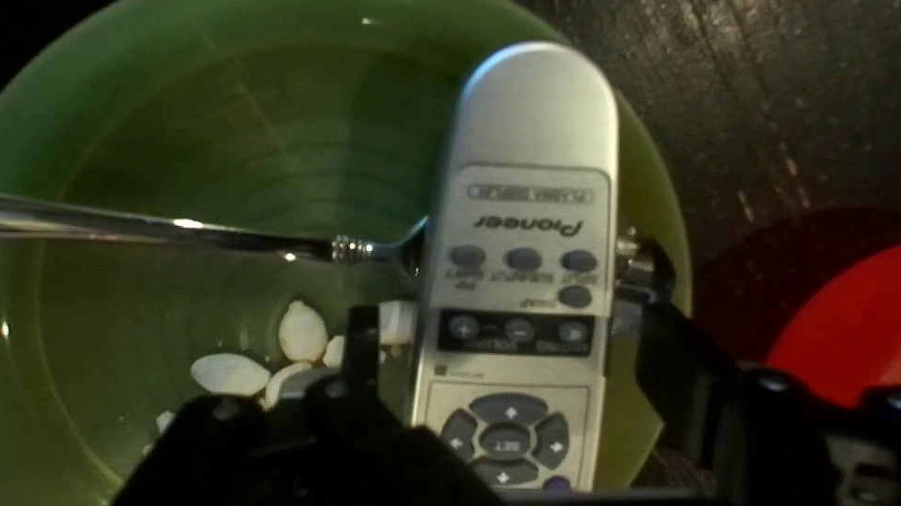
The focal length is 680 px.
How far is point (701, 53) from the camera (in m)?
0.178
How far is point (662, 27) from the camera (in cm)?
17.4
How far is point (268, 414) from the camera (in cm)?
12.3
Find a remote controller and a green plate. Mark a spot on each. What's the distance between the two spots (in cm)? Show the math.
Remote controller: at (514, 310), depth ≈ 14.7 cm
Green plate: at (236, 105), depth ≈ 16.6 cm
Gap across the image ≈ 8.0 cm
Depth gap = 16.6 - 14.7 = 1.9 cm
Straight-line distance = sqrt(gap across the image^2 + depth gap^2) = sqrt(8.0^2 + 1.9^2) = 8.2 cm
